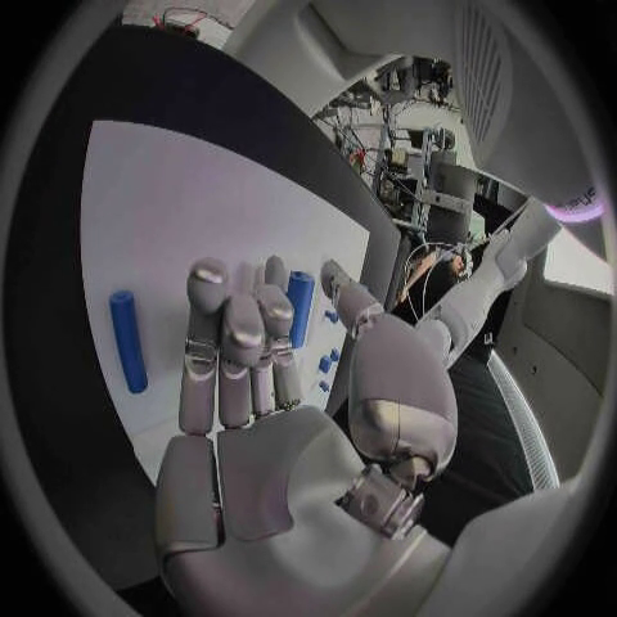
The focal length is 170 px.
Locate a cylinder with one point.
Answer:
(127,339)

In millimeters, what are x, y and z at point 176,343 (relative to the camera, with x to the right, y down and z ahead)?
(-97, 23, 108)

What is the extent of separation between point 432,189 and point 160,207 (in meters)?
1.419

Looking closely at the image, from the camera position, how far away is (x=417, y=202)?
95.9 centimetres

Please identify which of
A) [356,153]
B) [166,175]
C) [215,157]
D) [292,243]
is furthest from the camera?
[356,153]

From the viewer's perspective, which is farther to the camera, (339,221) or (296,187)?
(339,221)

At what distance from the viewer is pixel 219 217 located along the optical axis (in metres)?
0.110

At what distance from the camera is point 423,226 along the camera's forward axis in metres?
0.980

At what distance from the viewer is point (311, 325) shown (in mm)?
248

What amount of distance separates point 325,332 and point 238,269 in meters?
0.190

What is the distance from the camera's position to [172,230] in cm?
8.7

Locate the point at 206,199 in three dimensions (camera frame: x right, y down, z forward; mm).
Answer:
(-69, -59, 99)

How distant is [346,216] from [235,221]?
0.180 metres

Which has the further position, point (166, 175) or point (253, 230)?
point (253, 230)

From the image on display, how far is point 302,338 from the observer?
0.595 feet

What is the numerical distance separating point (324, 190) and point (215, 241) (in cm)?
14.3

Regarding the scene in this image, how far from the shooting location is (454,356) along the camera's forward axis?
28.7 centimetres

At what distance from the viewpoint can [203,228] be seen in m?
0.104
